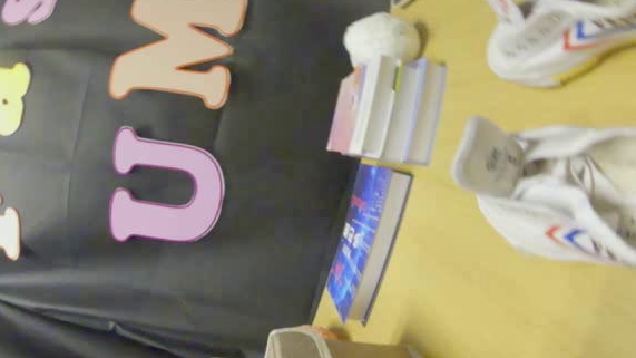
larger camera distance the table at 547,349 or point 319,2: point 319,2
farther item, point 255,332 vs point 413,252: point 255,332
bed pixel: no bed in view
